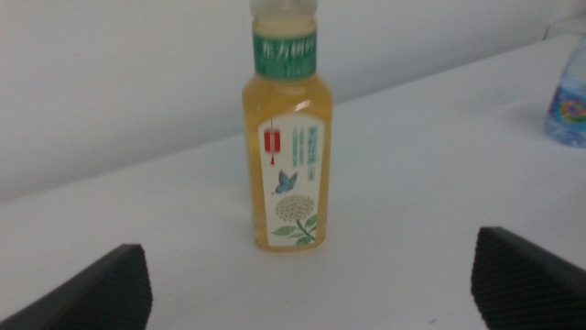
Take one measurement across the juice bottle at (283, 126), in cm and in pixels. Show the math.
Real span ~ 5.7 cm
Endpoints: (245, 126), (330, 126)
Span in the image = 330 - 245 = 85 px
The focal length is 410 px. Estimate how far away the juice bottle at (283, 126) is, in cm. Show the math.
Depth = focal length * real span / span in the image = 410 * 5.7 / 85 = 27.5 cm
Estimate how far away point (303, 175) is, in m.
0.292
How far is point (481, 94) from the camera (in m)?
0.545
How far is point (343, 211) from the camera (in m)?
0.382
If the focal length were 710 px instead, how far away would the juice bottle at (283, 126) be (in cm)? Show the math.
Depth = focal length * real span / span in the image = 710 * 5.7 / 85 = 47.6 cm
